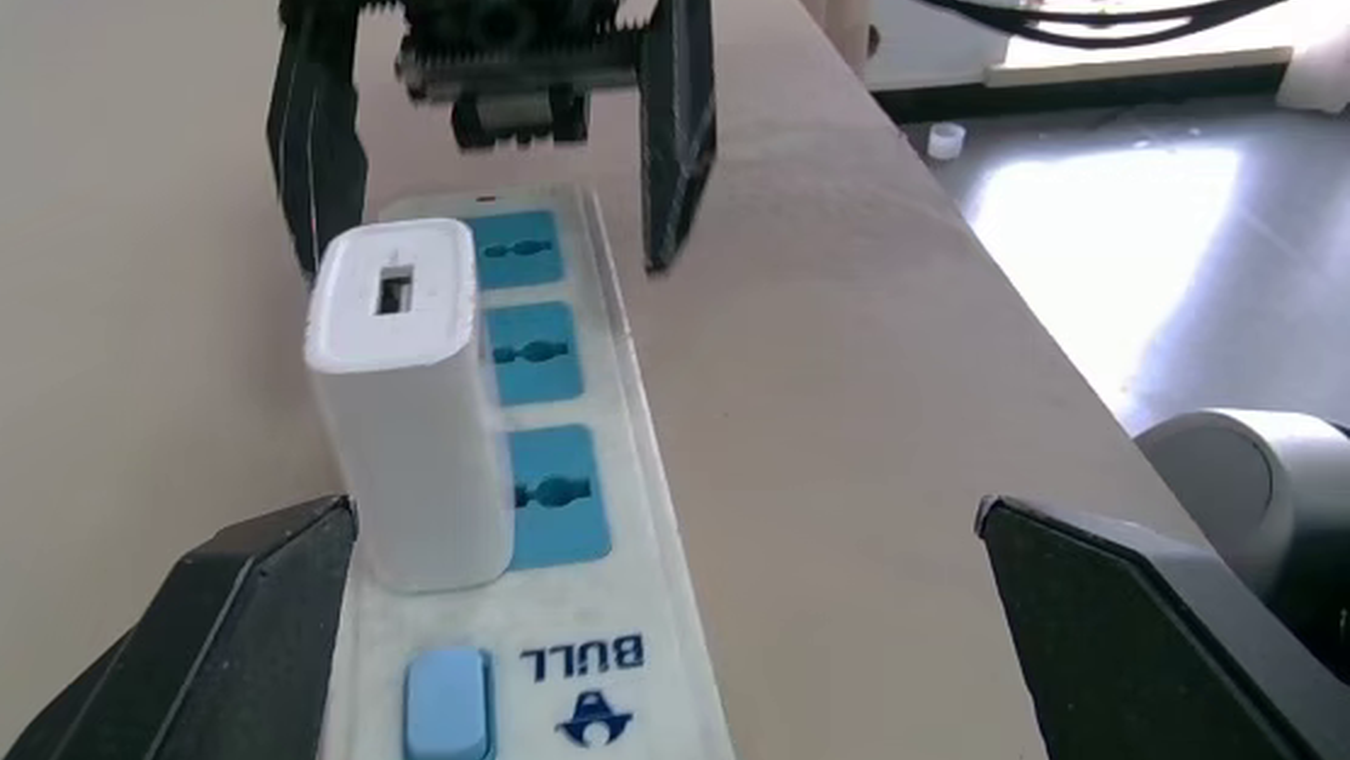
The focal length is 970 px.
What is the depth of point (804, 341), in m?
0.243
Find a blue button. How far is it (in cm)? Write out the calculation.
Position in the image: (447, 710)
Opposite edges: (404, 711), (494, 711)
Size in pixels = 494 − 404 = 90 px
True size ≈ 1.3 cm
Depth = focal length × true size ÷ size in pixels = 970 × 1.3 ÷ 90 = 14.0 cm
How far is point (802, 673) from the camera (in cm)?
18.0
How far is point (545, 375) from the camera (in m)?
0.190
